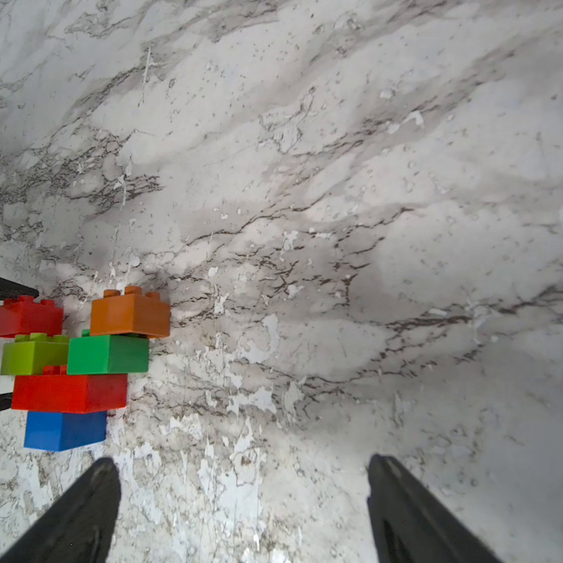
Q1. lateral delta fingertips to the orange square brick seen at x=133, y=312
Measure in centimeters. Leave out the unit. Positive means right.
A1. -5.4

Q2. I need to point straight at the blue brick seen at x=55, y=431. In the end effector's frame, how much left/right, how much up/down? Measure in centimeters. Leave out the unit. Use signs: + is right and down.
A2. (-10.2, 6.0)

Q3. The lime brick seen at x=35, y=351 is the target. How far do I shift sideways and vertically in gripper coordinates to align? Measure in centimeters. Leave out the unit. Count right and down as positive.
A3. (-12.2, 3.1)

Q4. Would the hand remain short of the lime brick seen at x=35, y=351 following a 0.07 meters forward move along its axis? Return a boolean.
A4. True

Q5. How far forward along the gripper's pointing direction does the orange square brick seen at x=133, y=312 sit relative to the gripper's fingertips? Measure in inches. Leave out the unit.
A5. 3.4

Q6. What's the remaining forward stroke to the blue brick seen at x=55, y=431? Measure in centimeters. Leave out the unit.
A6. 6.9

